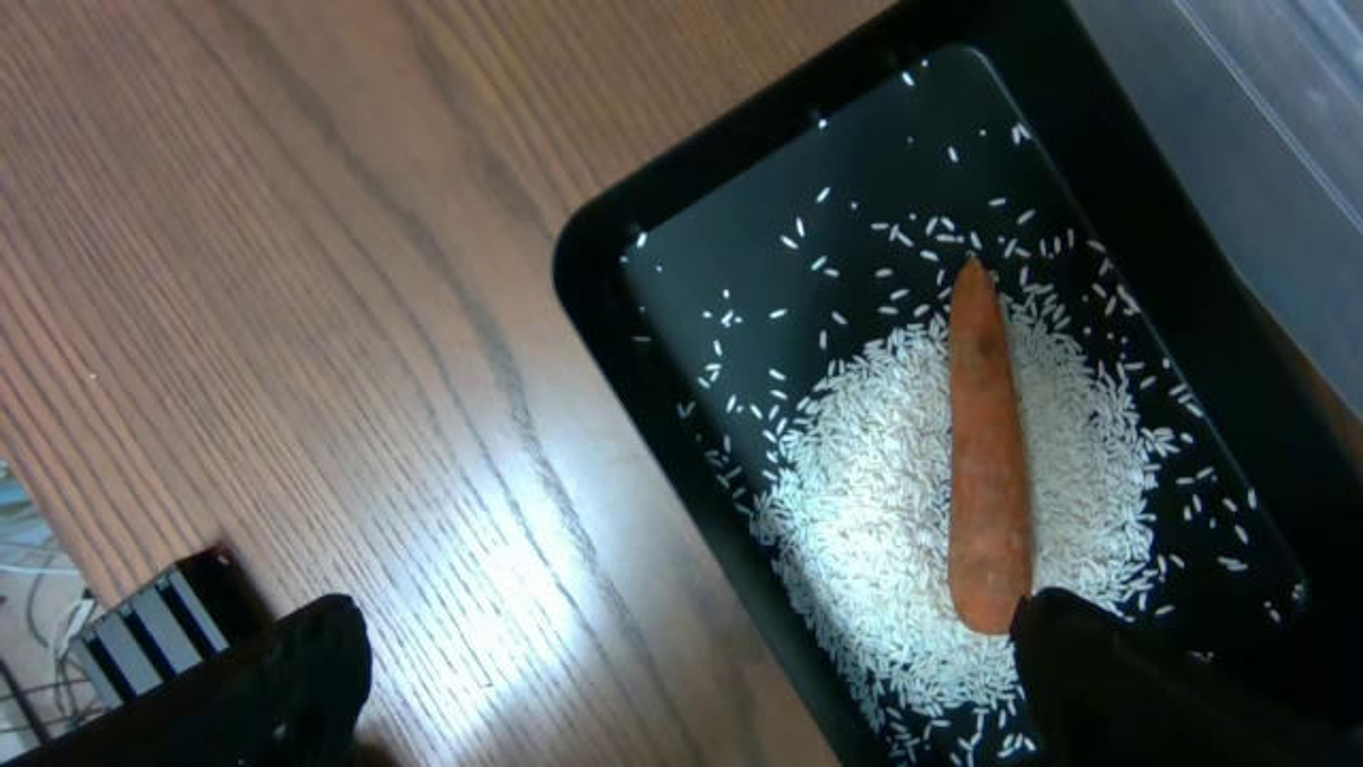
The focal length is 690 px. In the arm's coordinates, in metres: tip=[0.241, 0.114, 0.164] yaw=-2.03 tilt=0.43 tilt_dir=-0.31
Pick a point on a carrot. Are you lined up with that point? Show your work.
Carrot: at (991, 491)
Going straight down, the gripper lands at: (713, 460)
Gap right in the image ≈ 0.095 m
Gap up in the image ≈ -0.004 m
Image right, in the arm's axes = (cos(yaw), sin(yaw)) = (cos(-2.03), sin(-2.03)) = (-0.443, -0.896)
Image up, in the arm's axes = (-sin(yaw), cos(yaw)) = (0.896, -0.443)
Move = gap right × image right + gap up × image up = 0.095 × (-0.443, -0.896) + (-0.004) × (0.896, -0.443) = (-0.046, -0.083) m
Target = tip + move = (0.241, 0.114) + (-0.046, -0.083) = (0.195, 0.031) m
Length of the move = √((-0.046)² + (-0.083)²) = 0.095 m
Lined up (within 0.02 m)? 0.095 ≥ 0.02, so no
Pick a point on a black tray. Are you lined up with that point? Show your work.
Black tray: at (959, 39)
Going straight down, the gripper lands at: (713, 460)
Gap right in the image ≈ 0.087 m
Gap up in the image ≈ 0.154 m
Image right, in the arm's axes = (cos(yaw), sin(yaw)) = (cos(-2.03), sin(-2.03)) = (-0.443, -0.896)
Image up, in the arm's axes = (-sin(yaw), cos(yaw)) = (0.896, -0.443)
Move = gap right × image right + gap up × image up = 0.087 × (-0.443, -0.896) + 0.154 × (0.896, -0.443) = (0.099, -0.146) m
Target = tip + move = (0.241, 0.114) + (0.099, -0.146) = (0.340, -0.032) m
Length of the move = √(0.099² + (-0.146)²) = 0.176 m
Lined up (within 0.02 m)? 0.176 ≥ 0.02, so no
